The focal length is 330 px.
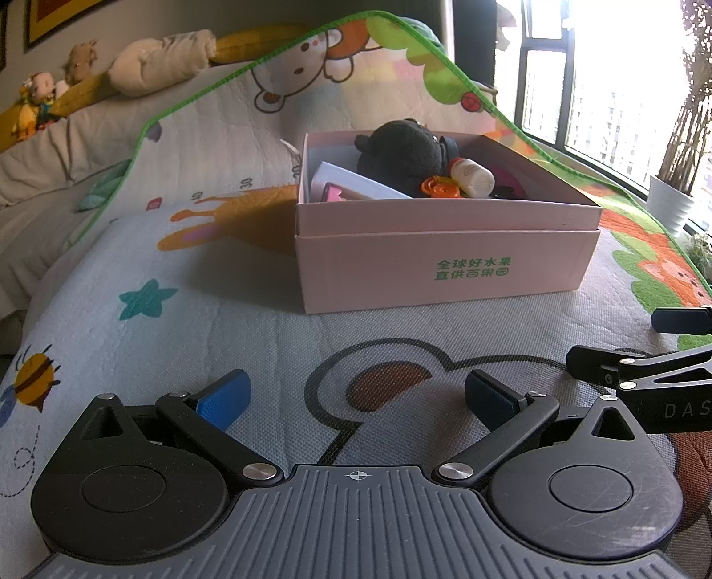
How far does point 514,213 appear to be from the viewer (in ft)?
0.557

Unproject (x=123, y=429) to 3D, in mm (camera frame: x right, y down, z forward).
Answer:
(-60, 34, 65)

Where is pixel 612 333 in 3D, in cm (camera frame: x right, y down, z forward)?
(17.3, 2.6, 17.7)

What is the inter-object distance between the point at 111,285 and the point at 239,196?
0.592 ft

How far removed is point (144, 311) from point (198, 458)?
0.574 ft

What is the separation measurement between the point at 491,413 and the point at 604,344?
12.5 cm

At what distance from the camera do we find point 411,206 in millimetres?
161

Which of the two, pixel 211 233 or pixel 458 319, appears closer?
pixel 458 319

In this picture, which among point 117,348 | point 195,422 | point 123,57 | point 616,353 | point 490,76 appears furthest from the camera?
point 490,76

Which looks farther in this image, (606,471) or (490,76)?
(490,76)

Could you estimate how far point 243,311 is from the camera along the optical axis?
0.653ft

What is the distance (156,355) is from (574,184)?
0.641 meters

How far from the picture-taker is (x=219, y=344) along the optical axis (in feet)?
0.578

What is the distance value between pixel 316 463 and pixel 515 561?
0.103m

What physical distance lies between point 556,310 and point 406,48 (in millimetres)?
516

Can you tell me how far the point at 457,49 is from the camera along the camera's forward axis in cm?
88.8

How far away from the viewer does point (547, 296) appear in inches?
8.19

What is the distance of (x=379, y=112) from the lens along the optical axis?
0.530 meters

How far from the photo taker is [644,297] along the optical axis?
207 mm

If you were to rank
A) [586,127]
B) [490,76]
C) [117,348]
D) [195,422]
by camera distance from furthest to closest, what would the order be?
[586,127] → [490,76] → [117,348] → [195,422]

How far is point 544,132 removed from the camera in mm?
2487

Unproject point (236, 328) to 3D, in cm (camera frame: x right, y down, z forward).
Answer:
(-7.1, 1.9, 18.7)

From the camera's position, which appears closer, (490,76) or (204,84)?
(204,84)
